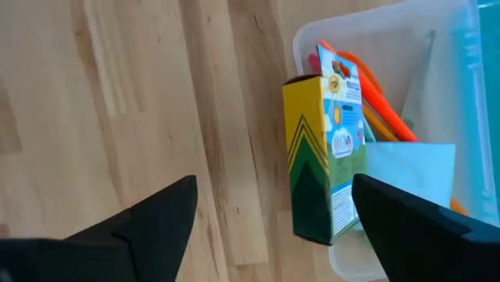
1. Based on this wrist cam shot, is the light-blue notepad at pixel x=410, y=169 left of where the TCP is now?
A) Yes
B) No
B)
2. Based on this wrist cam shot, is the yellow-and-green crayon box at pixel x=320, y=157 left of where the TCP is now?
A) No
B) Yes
A)
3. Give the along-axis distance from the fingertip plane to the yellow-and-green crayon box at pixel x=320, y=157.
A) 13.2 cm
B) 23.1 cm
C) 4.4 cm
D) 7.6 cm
C)
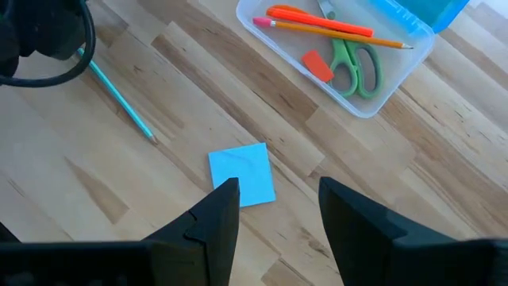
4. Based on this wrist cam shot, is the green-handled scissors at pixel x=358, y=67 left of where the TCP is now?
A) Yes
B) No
B)
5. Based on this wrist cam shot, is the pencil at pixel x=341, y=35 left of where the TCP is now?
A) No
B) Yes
A)
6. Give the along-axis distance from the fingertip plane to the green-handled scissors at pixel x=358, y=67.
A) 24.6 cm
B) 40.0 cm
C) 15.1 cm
A)
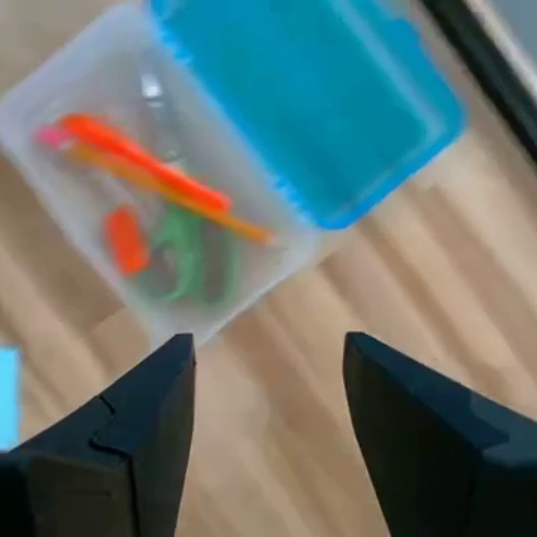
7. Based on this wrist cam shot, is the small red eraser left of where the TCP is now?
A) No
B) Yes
B)
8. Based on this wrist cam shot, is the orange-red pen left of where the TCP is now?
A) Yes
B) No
A)
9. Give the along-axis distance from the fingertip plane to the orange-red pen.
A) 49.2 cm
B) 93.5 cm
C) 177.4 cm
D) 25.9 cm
D)
